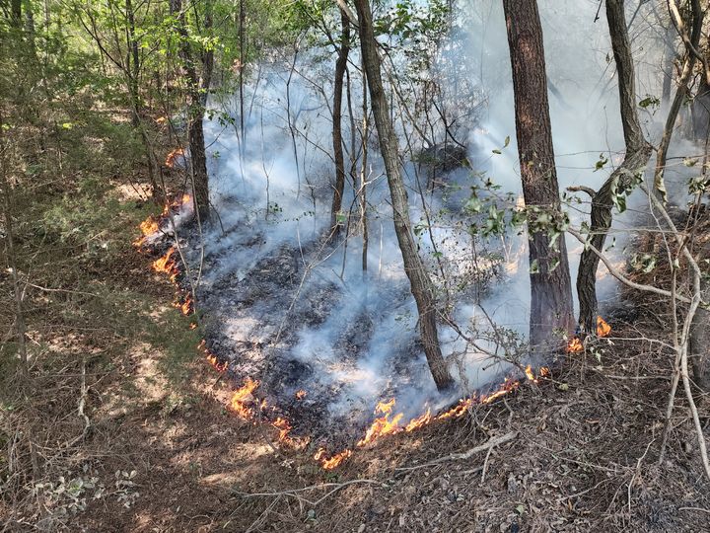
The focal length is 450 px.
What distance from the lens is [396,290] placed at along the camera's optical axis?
33.3 ft

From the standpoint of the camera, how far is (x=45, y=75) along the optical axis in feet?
17.3

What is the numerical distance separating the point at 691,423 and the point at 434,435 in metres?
2.68

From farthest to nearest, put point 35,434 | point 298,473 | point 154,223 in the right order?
point 154,223 > point 298,473 > point 35,434

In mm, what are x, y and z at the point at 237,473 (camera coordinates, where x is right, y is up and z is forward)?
(-1790, -3138, 6773)

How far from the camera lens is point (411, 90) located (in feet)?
35.7

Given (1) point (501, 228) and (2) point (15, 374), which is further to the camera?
(2) point (15, 374)

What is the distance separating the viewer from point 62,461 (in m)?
5.46

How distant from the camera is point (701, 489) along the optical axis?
3539 millimetres

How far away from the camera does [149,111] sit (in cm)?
1081

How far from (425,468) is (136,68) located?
9609 mm

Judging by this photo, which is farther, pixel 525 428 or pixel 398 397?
pixel 398 397

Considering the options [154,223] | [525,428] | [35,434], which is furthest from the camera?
[154,223]

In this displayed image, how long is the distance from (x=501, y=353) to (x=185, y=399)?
5.49 metres

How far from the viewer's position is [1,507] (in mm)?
5672

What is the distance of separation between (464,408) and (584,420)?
1.36 metres

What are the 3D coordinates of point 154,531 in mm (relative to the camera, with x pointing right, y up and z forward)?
(-2670, -3523, 5934)

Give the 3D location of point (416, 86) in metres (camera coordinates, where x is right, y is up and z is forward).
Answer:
(1.60, 4.66, 11.55)

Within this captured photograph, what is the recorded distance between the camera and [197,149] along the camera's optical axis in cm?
1052

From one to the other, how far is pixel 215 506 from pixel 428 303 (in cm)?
404

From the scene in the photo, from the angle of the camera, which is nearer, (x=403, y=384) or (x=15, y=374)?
(x=15, y=374)

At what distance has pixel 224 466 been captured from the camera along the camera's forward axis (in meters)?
6.93

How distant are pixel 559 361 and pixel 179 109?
32.6ft
